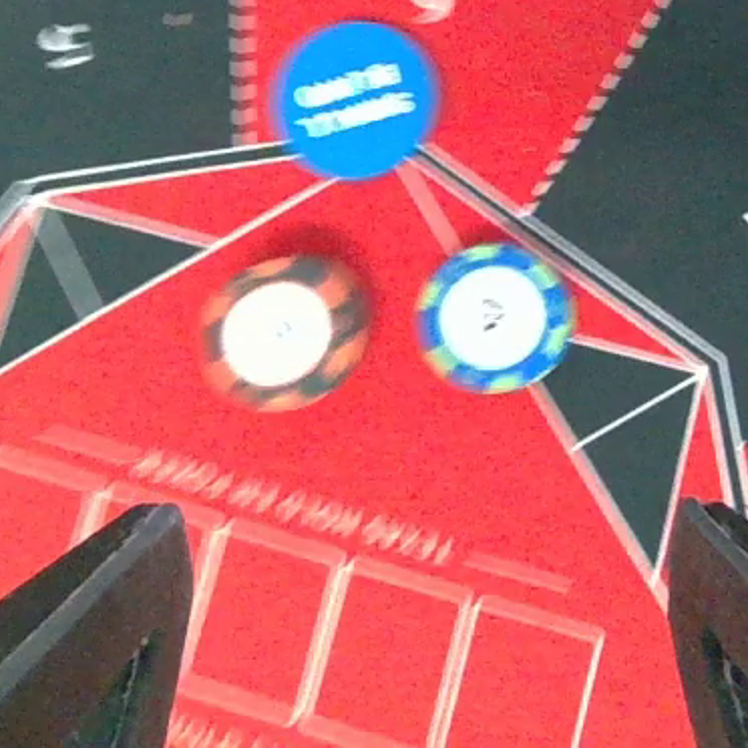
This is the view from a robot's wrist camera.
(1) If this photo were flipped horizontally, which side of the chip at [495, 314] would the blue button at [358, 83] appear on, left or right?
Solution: right
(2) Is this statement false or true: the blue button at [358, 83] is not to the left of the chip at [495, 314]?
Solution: false
